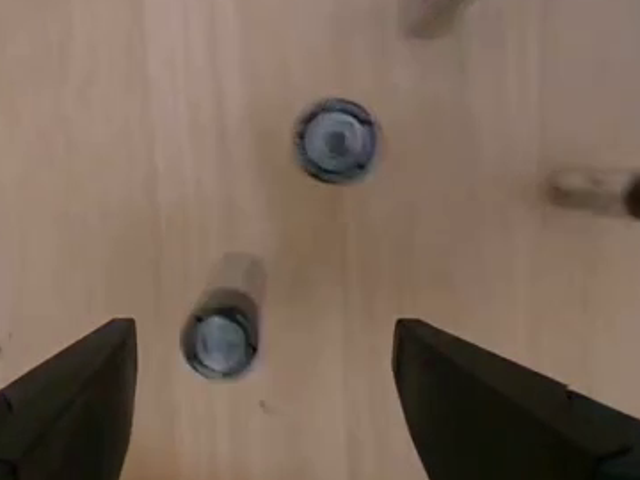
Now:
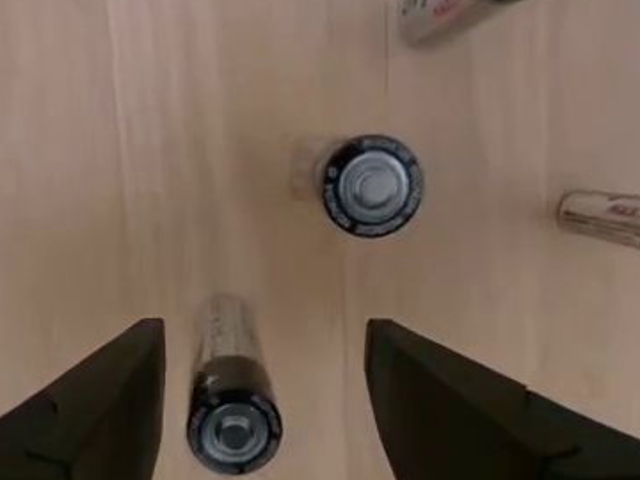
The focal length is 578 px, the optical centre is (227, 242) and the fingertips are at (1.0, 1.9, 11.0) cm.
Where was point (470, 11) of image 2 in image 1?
[442, 2]
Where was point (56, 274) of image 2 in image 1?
[96, 233]
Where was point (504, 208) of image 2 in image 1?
[496, 181]
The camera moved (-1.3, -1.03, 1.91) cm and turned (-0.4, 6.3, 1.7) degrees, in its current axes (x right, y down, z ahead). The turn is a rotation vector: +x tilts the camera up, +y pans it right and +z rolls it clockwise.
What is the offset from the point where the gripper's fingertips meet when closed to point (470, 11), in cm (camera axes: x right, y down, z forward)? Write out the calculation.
Match in image 1: (442, 2)
Lens distortion: small
Corrected for the turn = (442, 2) rotated by (0.4, -6.3, -1.7) degrees = (366, 0)
Shift in x = 366 − 470 = -104 px
Pixels from centre = 366 − 227 = 139 px
Depth = (focal length × move right − pixels from centre × move ahead) ÷ shift = (578 × (-1.3) − 139 × 1.91) ÷ (-104) = (-751.4 − 265.49) ÷ (-104) = -1016.89 ÷ (-104) = 9.8 cm
Right of the camera = (x − centre x) × depth ÷ focal length = (470 − 227) × 9.8 ÷ 578 = 4.1 cm
Down from the camera = (y − centre y) × depth ÷ focal length = (11 − 242) × 9.8 ÷ 578 = -3.9 cm
Offset = (right, down, depth) − fingertips = (4.1, -3.9, 9.8) − (1.0, 1.9, 11.0) = (3.1, -5.8, -1.2) cm
Between the fingers? no
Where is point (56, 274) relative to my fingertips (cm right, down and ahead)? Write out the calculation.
Match in image 1: (96, 233)
Lens distortion: small
Corrected for the turn = (96, 233) rotated by (0.4, -6.3, -1.7) degrees = (27, 234)
Shift in y = 234 − 274 = -40 px
Pixels from centre = 234 − 242 = -8 px
Depth = (focal length × move down − pixels from centre × move ahead) ÷ shift = (578 × (-1.03) − (-8) × 1.91) ÷ (-40) = (-595.34 − (-15.28)) ÷ (-40) = -580.06 ÷ (-40) = 14.5 cm
Right of the camera = (x − centre x) × depth ÷ focal length = (56 − 227) × 14.5 ÷ 578 = -4.3 cm
Down from the camera = (y − centre y) × depth ÷ focal length = (274 − 242) × 14.5 ÷ 578 = 0.8 cm
Offset = (right, down, depth) − fingertips = (-4.3, 0.8, 14.5) − (1.0, 1.9, 11.0) = (-5.3, -1.1, 3.5) cm
Between the fingers? no
